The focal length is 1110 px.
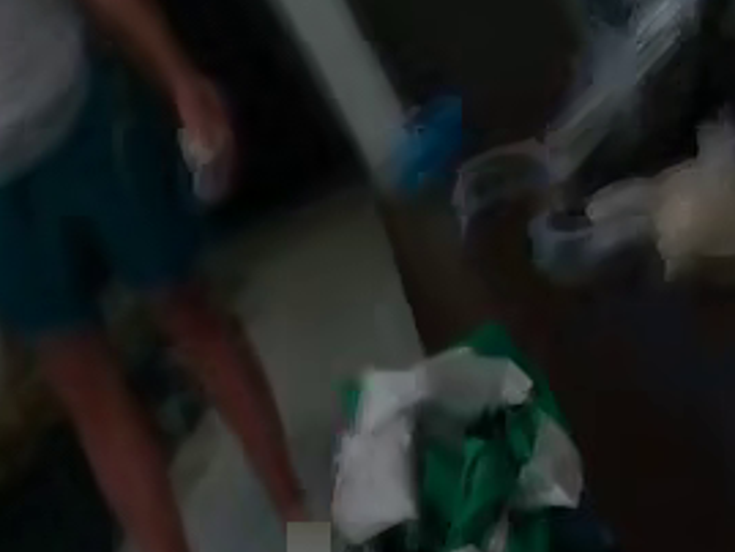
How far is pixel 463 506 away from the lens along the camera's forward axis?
0.089 metres

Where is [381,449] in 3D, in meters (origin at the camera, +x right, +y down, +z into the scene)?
(0.001, 0.015, 0.092)

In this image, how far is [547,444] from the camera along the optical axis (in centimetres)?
9.5

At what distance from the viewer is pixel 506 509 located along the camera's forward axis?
3.50 inches

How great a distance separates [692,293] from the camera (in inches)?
19.13

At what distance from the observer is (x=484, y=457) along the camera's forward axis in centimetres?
9.3

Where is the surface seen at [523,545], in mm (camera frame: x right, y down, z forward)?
(12, 21, 85)

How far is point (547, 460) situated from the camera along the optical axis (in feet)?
0.307

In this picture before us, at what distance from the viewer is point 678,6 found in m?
0.559

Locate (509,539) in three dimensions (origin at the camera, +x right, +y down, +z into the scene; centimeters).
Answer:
(1.1, 2.1, 8.6)

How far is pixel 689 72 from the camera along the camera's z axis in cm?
55.4

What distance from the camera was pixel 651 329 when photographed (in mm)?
475
